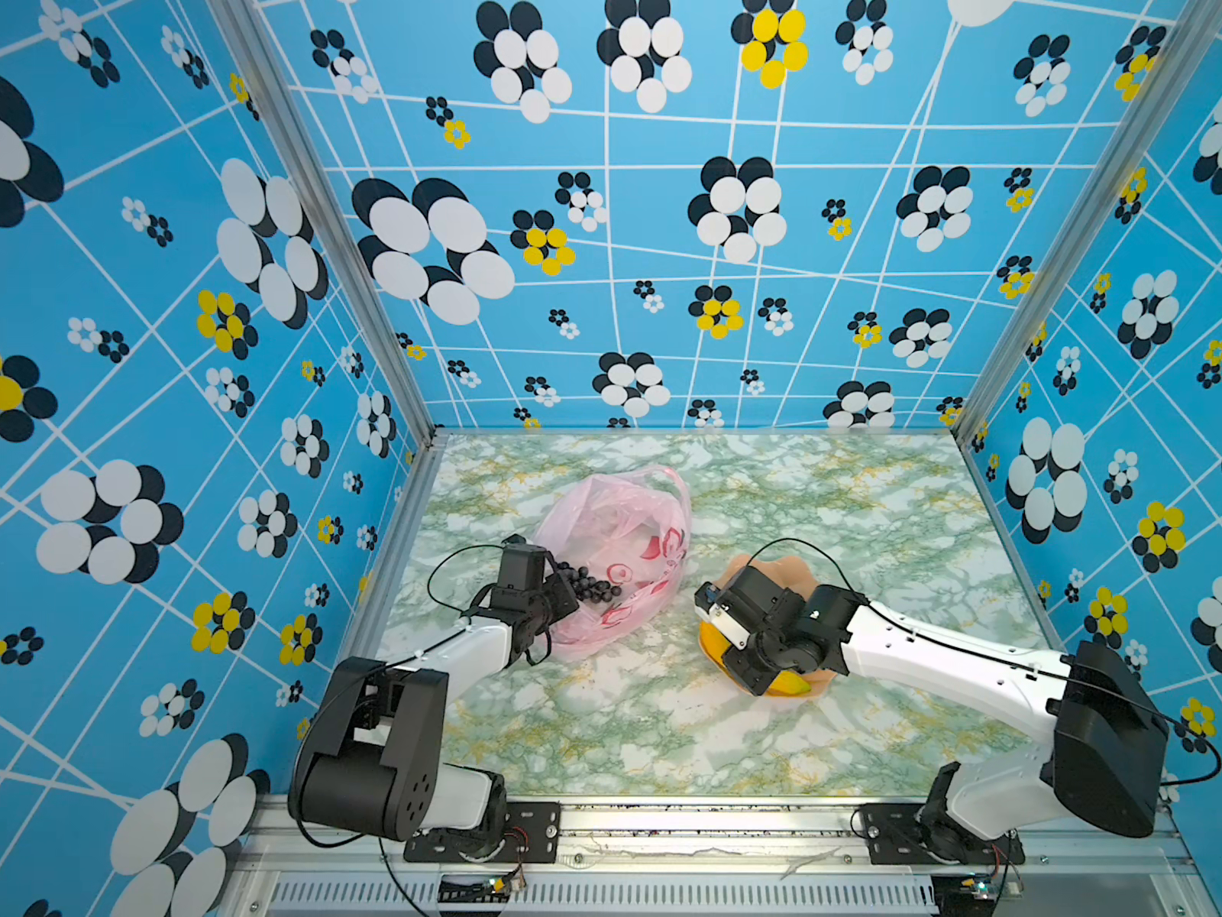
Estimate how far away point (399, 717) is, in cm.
44.9
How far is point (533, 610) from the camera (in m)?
0.763
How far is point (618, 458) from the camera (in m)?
1.178
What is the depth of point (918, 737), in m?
0.834
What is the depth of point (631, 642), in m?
0.925
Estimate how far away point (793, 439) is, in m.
1.216
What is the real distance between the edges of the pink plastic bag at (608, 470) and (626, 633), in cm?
29.0
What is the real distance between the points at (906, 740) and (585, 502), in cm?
61.8
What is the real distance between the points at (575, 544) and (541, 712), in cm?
29.9
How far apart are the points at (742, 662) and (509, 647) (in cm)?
29.3
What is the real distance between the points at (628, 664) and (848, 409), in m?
0.723
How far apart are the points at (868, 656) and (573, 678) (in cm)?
50.6
